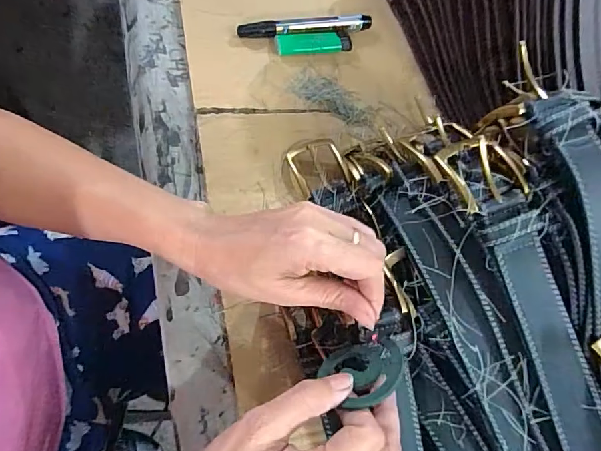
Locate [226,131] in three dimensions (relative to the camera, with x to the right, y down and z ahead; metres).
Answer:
(-0.069, -0.087, 0.406)

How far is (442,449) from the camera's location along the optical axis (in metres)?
0.33

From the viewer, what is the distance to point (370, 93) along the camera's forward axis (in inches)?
18.19

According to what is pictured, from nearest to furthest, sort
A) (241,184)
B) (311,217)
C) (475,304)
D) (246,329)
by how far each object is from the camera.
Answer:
(311,217) → (475,304) → (246,329) → (241,184)

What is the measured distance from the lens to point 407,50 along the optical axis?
489mm

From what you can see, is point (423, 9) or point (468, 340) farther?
point (423, 9)

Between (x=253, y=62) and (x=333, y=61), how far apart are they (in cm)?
8.6

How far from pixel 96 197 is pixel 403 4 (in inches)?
15.12

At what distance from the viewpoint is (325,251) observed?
253 millimetres

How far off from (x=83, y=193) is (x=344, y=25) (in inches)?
12.74

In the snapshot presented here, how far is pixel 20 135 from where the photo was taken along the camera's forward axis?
0.31 metres

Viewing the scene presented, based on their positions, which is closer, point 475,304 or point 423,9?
point 475,304

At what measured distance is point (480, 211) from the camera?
0.988 ft

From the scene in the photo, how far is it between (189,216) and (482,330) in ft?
0.71

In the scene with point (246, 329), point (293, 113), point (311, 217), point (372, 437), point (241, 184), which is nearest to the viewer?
point (372, 437)

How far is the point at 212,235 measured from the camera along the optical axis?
0.916 ft

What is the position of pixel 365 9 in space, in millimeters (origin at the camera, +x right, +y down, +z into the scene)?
(71, -239, 492)

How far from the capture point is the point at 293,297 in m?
0.27

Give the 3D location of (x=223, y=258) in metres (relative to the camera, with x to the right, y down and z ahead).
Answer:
(-0.049, 0.021, 0.274)

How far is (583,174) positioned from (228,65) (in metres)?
0.32

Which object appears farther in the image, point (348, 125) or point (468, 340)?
point (348, 125)

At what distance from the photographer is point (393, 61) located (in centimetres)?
48.3

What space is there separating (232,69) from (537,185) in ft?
0.95
